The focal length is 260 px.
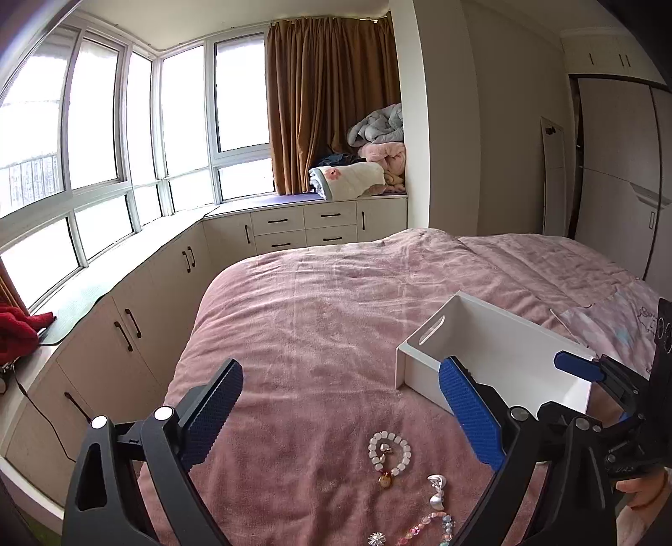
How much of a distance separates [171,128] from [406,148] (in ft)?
6.792

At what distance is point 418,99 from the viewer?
1177mm

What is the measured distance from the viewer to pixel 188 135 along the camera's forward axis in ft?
5.673

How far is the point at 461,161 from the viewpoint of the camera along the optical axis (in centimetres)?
128.5

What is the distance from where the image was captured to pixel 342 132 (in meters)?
1.803

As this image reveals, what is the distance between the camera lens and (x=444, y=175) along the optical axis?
4.334ft

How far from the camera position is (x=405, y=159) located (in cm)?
158.7

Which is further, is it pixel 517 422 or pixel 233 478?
pixel 233 478

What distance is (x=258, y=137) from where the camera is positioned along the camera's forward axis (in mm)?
1871

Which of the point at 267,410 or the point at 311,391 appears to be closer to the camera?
the point at 267,410

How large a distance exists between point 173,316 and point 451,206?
166.7cm

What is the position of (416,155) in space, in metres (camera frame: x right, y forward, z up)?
(0.486, 1.420, 0.847)

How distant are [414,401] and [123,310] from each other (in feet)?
3.176

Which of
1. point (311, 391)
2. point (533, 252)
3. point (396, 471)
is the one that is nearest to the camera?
point (396, 471)

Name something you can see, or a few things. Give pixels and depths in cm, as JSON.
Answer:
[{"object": "pink blanket", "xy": [336, 303], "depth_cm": 59.1}]

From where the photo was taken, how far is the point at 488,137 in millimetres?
1290

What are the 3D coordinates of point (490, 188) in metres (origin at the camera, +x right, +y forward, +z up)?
(1.050, 1.464, 0.701)

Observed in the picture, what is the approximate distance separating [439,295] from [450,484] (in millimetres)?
431
